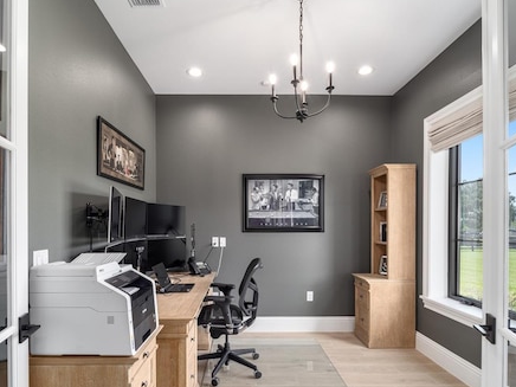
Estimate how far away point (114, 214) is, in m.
2.03
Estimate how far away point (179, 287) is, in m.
2.59
